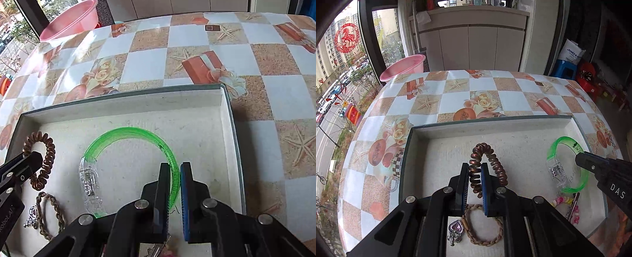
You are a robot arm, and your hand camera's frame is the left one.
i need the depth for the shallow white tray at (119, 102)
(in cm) Close to 19.7 centimeters.
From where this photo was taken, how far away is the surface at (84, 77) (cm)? Estimated at 27.5 centimeters.
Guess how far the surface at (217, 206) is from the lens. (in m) Roughly 0.075 meters.
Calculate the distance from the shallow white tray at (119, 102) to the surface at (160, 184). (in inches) Roughly 4.9 inches in a straight line.
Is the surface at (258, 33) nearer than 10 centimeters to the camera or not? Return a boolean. false
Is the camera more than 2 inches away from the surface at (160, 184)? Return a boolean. true
